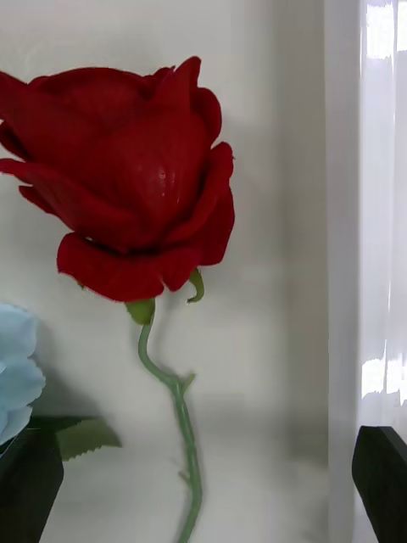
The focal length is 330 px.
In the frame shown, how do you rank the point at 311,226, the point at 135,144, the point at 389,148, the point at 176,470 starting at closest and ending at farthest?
the point at 135,144 < the point at 389,148 < the point at 311,226 < the point at 176,470

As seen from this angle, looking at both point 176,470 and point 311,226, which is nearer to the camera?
point 311,226

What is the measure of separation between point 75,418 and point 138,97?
0.163 m

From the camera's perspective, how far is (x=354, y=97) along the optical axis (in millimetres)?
125

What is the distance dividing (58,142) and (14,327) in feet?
0.366

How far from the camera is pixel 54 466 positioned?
0.100 metres

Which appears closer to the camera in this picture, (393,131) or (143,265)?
(143,265)

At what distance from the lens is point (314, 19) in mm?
138

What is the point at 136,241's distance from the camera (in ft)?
0.354

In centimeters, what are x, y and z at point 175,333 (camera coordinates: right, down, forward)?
(-1.2, 3.1, 17.0)

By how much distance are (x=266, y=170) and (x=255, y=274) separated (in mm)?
49

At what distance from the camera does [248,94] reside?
0.145m

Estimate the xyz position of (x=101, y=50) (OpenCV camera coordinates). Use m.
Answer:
(-0.042, -0.096, 0.143)

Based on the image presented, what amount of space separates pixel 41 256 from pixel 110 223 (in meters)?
0.079

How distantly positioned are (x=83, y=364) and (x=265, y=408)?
0.099 metres

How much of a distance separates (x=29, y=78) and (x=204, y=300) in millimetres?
128

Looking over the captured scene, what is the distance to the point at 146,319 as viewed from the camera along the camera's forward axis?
0.372 ft

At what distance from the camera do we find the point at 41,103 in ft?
0.310

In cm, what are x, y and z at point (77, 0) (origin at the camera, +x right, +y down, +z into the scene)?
(-5.1, -11.5, 13.9)

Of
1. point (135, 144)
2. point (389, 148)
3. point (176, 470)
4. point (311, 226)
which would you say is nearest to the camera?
point (135, 144)

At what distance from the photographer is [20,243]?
16.2 cm

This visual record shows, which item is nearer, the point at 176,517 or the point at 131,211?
the point at 131,211

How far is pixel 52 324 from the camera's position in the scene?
170mm
